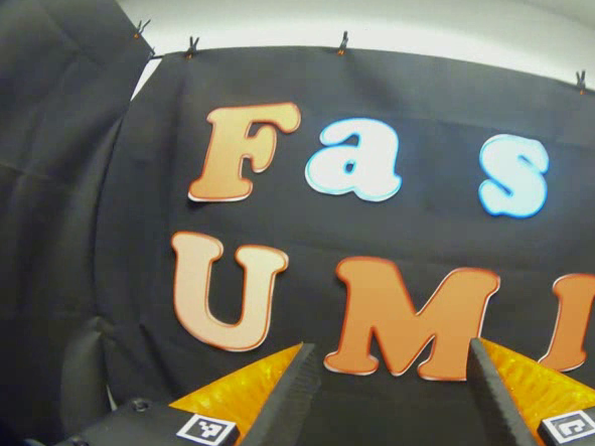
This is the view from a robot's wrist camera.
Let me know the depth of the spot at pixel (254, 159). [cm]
roughly 47 cm
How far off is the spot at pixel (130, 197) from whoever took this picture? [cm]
roughly 58 cm
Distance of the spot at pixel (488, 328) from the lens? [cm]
roughly 38 cm
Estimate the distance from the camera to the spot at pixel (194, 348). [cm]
roughly 51 cm
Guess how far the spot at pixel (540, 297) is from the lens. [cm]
roughly 34 cm
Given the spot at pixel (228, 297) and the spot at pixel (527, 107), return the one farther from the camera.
the spot at pixel (228, 297)
